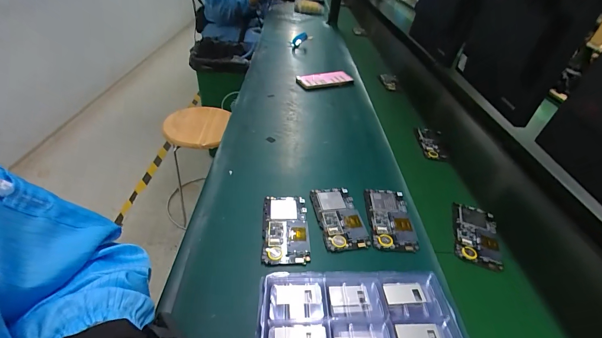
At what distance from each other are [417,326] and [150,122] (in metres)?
1.490

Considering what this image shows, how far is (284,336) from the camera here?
30.4 cm

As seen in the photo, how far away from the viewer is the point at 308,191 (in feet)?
1.698

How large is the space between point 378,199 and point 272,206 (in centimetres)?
17.9

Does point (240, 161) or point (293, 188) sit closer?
point (293, 188)

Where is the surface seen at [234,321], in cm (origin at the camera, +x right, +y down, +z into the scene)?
(-7.7, 17.6, 35.0)

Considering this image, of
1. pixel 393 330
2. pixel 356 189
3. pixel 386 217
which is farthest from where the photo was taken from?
pixel 356 189

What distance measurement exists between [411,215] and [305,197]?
0.564ft

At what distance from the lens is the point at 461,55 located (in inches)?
37.12

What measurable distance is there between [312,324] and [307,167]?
0.316 metres

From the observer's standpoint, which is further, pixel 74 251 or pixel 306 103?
pixel 306 103

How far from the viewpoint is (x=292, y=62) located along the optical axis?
1.072 meters

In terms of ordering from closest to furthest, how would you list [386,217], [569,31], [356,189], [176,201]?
[386,217], [356,189], [569,31], [176,201]

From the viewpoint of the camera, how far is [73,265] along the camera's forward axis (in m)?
0.251

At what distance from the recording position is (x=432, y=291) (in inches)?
13.57

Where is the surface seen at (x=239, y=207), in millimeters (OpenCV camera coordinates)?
(-97, 61, 479)

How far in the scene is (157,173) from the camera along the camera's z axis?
157.2 centimetres

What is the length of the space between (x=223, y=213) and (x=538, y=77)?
0.731 meters

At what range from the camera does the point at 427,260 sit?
0.430 m

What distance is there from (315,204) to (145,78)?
4.360 ft

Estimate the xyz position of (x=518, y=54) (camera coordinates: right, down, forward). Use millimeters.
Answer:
(529, -279, 739)

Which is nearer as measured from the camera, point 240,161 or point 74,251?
point 74,251

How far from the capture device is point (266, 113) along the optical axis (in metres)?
0.777
